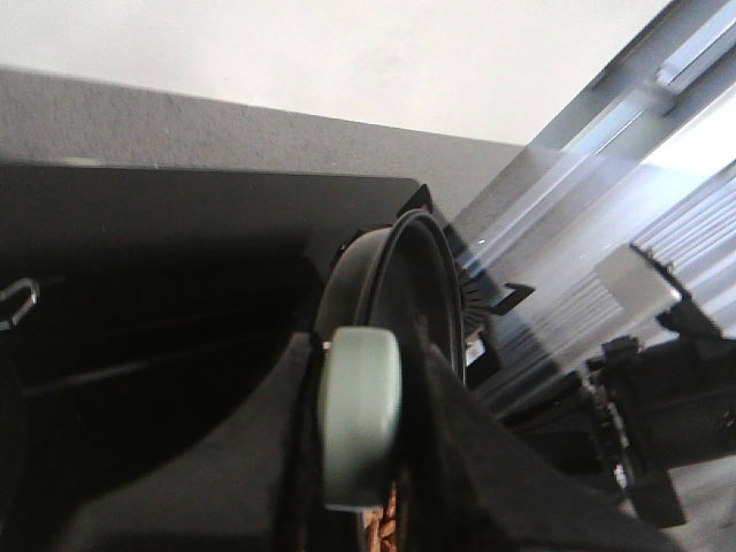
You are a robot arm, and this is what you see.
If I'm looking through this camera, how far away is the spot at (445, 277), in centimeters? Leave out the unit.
27.9

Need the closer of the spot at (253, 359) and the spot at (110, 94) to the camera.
spot at (253, 359)

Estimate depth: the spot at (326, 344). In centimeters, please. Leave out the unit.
13.3

